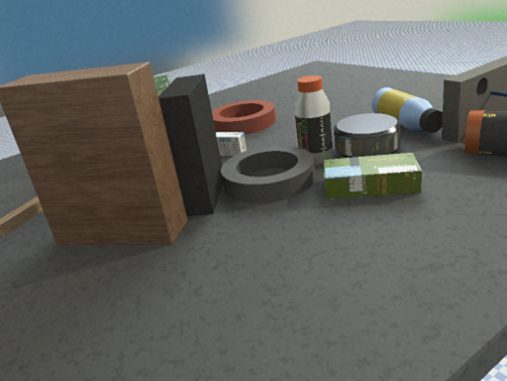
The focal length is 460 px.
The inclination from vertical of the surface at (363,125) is 90 deg.
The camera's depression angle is 26 deg.
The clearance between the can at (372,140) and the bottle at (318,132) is 0.5 centimeters.
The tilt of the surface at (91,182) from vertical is 0 deg.
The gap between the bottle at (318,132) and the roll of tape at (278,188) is 0.6 centimeters.
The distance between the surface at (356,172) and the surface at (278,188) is 8.6 centimeters.
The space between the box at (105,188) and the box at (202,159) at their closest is 0.8 centimeters.
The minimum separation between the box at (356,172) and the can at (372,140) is 4.5 centimeters.
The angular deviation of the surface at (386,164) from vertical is 90 deg.
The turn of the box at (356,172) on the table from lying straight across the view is 7 deg.
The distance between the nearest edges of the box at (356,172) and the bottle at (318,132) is 4.9 centimeters.
